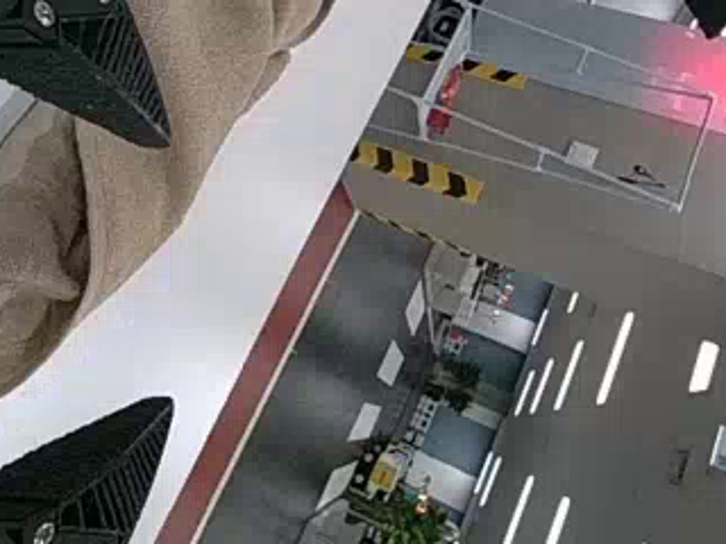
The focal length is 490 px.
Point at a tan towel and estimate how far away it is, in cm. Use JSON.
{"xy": [78, 200], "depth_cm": 27.2}
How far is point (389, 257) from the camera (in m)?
4.741
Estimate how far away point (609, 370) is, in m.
6.110
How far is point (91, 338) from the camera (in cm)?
36.3
